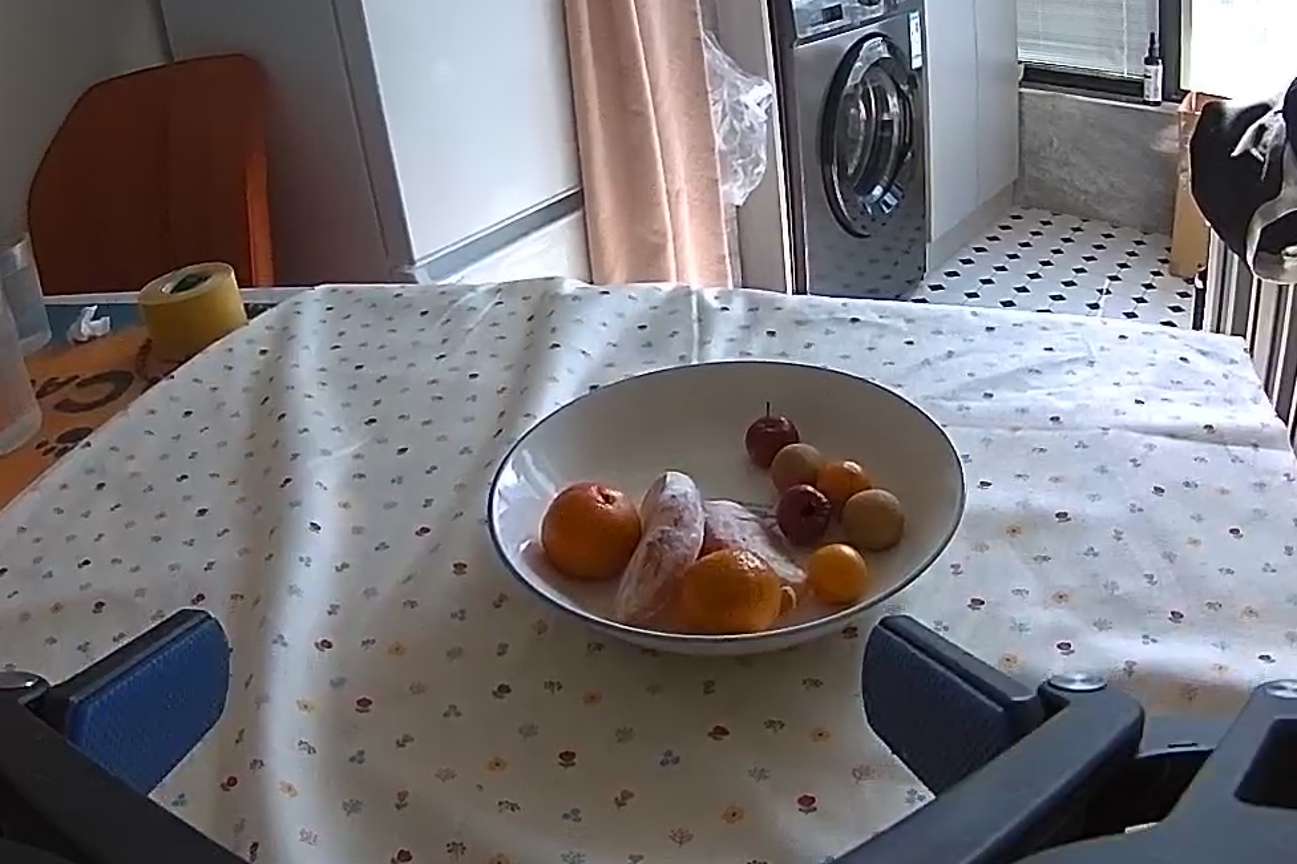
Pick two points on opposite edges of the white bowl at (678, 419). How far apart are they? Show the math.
Real size ≈ 20.7 cm
Edge pixels: (489, 507), (962, 507)
Size in the image = 962 − 489 = 473 px
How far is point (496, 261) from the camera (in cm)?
138.7
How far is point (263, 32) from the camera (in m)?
1.290
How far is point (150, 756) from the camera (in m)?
0.102
